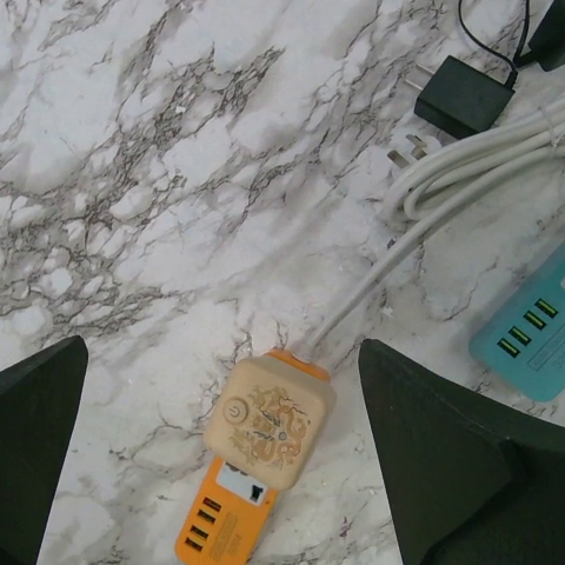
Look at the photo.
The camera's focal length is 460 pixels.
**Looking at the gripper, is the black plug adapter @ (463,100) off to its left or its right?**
right

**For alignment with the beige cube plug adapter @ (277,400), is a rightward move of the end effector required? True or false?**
true

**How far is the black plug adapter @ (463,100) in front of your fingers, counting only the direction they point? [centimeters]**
19.7

